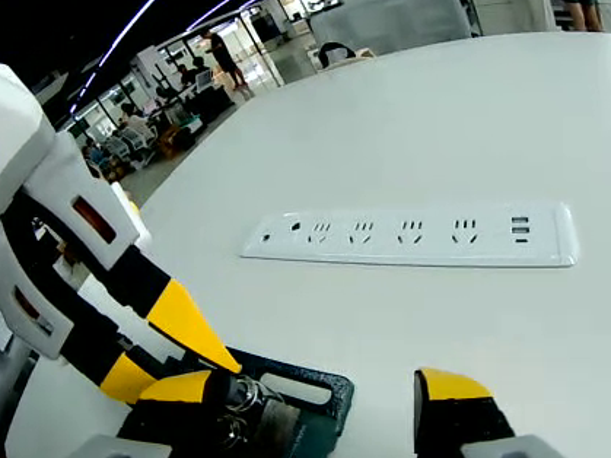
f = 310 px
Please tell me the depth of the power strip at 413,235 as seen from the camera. That's 0.227 meters.
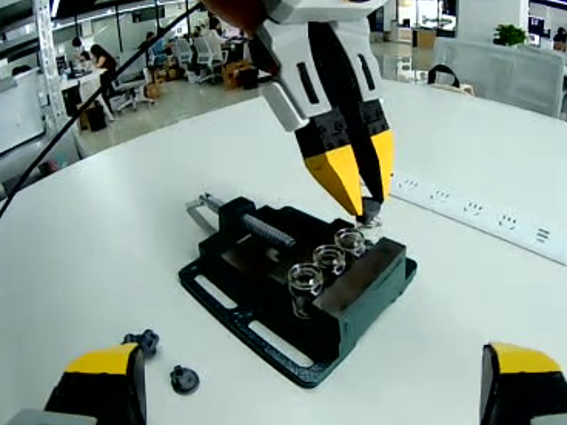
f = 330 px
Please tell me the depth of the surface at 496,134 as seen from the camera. That's 0.497 meters.
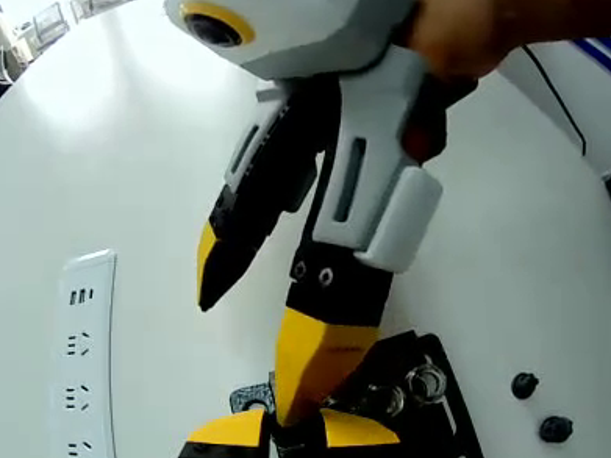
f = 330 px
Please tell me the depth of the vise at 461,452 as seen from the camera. That's 0.148 meters.
